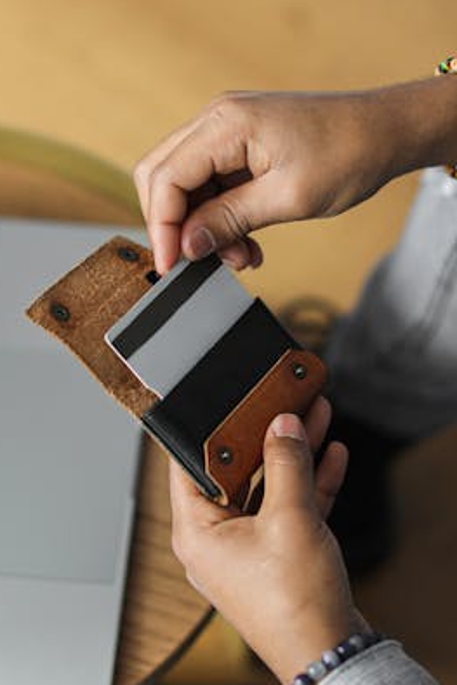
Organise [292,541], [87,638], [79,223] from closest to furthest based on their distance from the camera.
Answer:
[292,541]
[87,638]
[79,223]

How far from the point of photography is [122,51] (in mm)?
1709

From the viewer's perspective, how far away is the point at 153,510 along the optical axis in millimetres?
932

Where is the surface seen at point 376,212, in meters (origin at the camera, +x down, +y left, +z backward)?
(-0.19, -0.21, -1.61)

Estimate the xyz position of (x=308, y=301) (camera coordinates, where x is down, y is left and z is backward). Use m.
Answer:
(-0.06, -0.11, -1.53)

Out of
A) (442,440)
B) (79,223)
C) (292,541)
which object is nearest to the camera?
(292,541)

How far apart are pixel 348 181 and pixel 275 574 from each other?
0.92 feet

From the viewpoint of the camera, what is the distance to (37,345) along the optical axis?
974mm

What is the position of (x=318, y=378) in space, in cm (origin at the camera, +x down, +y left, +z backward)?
(3, -6, -79)

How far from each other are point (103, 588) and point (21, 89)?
101 cm

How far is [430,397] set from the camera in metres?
1.19

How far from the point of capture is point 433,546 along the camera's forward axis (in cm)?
144

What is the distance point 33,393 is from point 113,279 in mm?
228

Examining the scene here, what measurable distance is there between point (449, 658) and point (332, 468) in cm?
69

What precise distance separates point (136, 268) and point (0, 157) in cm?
39

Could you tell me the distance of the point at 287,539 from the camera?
703 millimetres

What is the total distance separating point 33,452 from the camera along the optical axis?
93 cm

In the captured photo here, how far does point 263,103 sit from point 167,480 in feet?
1.11

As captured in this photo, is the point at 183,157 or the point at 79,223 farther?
the point at 79,223

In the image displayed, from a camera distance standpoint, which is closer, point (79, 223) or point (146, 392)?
point (146, 392)

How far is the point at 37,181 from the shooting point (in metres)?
1.08

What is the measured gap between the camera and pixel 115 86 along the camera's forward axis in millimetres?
1684

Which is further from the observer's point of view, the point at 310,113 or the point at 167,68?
the point at 167,68
